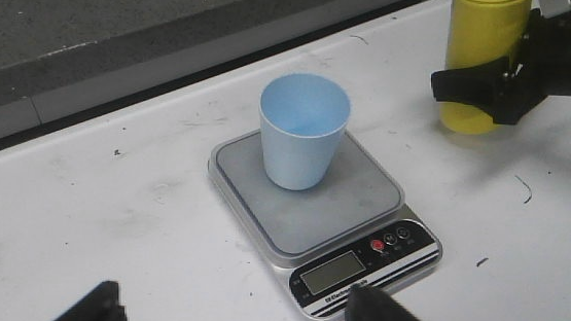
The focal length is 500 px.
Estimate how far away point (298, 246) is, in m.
0.43
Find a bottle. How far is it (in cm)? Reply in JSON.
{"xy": [490, 7], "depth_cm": 42.0}
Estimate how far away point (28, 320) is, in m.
0.42
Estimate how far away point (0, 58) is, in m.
0.47
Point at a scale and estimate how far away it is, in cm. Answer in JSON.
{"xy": [341, 234], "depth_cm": 43.6}
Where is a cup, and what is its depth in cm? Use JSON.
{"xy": [305, 107], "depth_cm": 44.0}
